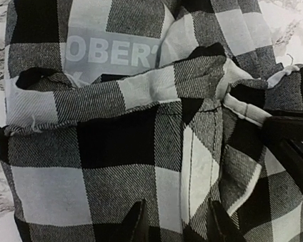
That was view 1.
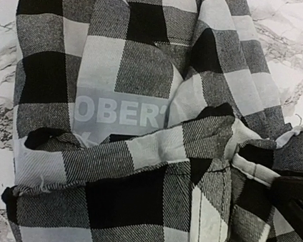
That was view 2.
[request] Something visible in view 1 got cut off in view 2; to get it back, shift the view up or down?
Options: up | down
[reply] down
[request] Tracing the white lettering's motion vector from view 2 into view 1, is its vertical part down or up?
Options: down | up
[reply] up
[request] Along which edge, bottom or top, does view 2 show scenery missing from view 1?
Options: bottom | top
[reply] top
